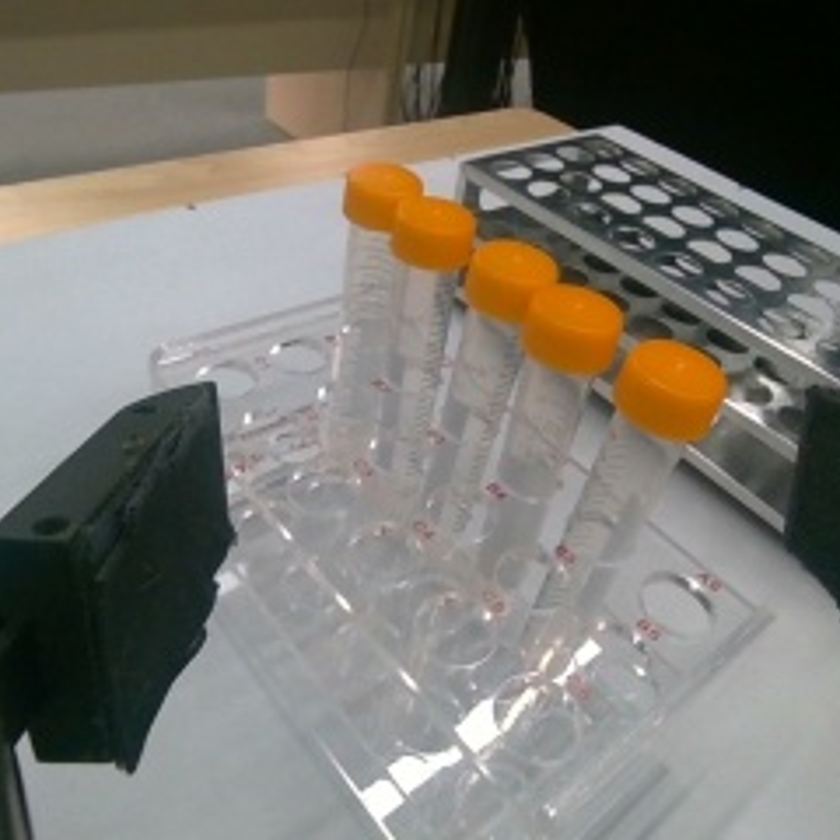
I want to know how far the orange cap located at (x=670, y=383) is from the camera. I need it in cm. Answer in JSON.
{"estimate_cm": 14.8}

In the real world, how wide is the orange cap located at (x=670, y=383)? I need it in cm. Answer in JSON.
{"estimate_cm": 1.9}

